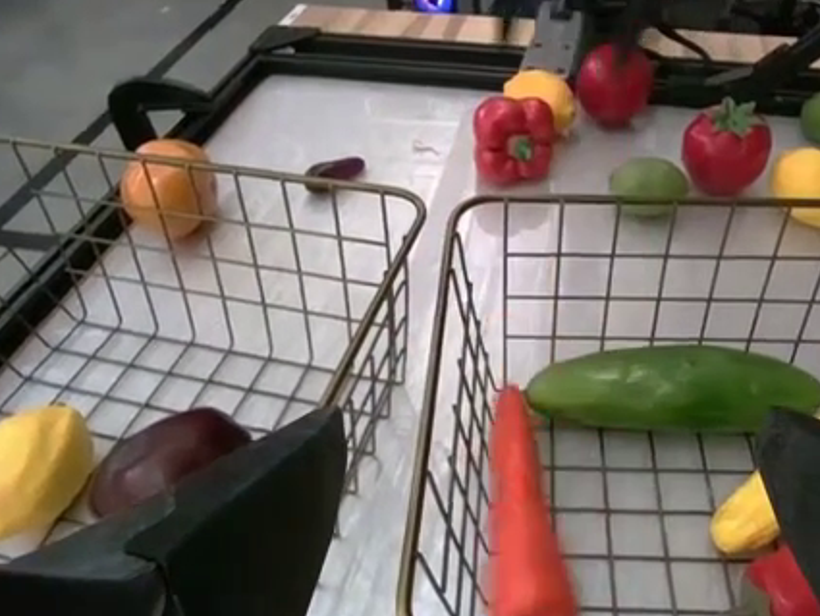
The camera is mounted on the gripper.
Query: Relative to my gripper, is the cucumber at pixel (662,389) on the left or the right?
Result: right
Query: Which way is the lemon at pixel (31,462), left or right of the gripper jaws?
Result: left
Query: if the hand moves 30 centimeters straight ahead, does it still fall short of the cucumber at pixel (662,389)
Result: no
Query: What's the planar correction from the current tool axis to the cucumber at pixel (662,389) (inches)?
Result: right: 3.1 inches / down: 3.5 inches
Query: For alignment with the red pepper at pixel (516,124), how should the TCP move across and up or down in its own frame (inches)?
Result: right: 0.2 inches / up: 1.6 inches
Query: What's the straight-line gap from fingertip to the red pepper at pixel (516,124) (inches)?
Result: approximately 17.4 inches
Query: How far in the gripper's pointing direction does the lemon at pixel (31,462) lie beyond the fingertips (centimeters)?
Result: approximately 16.8 centimeters
